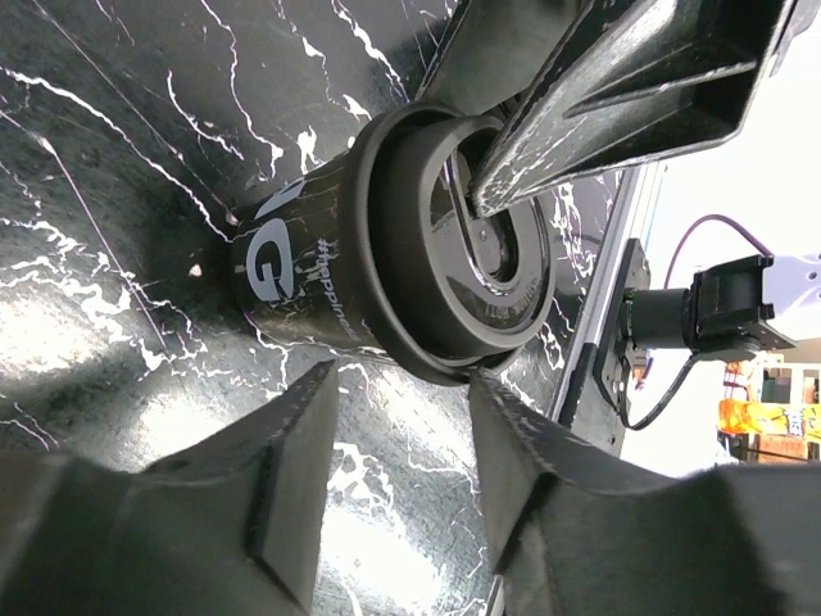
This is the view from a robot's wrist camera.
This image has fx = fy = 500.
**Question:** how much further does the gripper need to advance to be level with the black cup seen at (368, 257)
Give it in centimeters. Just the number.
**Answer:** 1.2

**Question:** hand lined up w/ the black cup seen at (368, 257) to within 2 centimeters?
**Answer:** no

